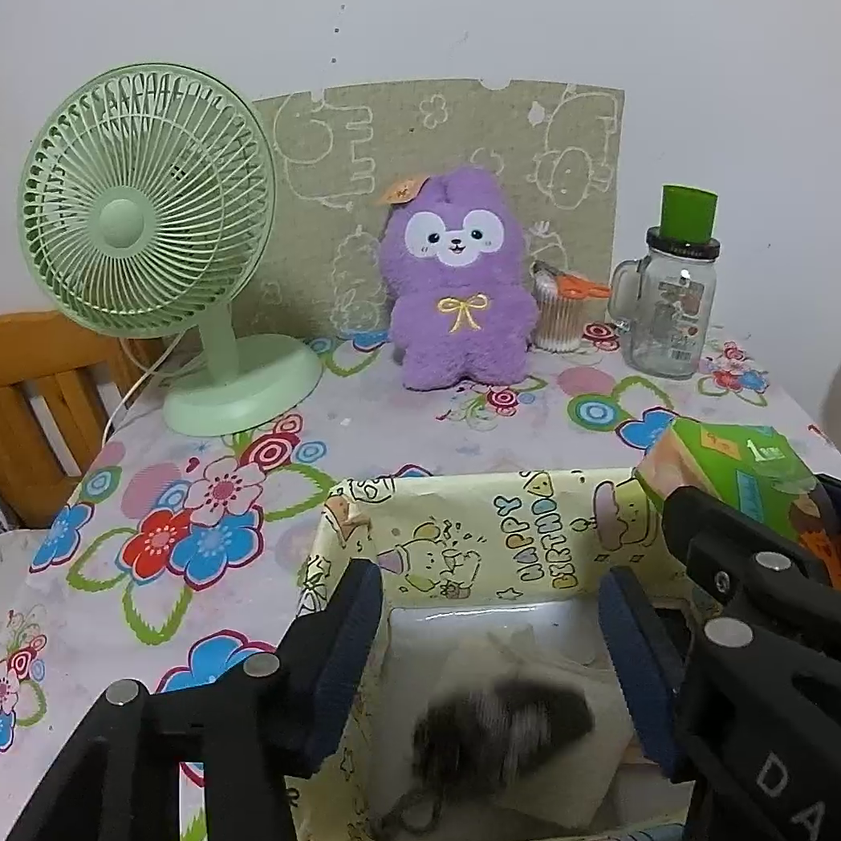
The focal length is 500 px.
If the camera pans left, will the green fan drift toward the middle of the frame?
=> Yes
Looking from the camera, on which side of the purple plush toy would you find the green fan, left or right?
=> Left
In 'the green fan is ___ the camera than the purple plush toy', which phrase, closer to or farther from, would make the sentence wrong?
=> Farther from
If the camera faces along -z, as in OpenGL, which would have the smaller z coordinate, the green fan or the purple plush toy?
=> The purple plush toy
